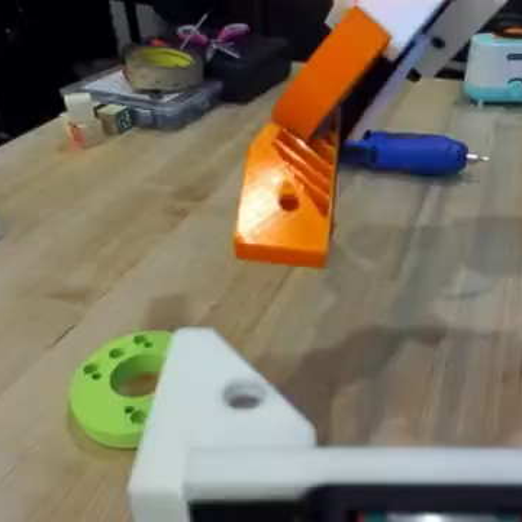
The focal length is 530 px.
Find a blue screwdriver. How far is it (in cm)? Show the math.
Location: (412, 152)
Opposite edges: (412, 174), (414, 133)
Size in the image = √((414 − 412)² + (174 − 133)²) = 41 px
Actual size ≈ 4.6 cm
Depth = focal length × actual size ÷ size in the image = 530 × 4.6 ÷ 41 = 59.5 cm
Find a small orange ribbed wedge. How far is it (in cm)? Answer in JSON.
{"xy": [286, 203], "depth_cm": 21.2}
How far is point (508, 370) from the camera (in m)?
0.381
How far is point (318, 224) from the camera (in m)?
0.203
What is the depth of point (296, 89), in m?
0.218
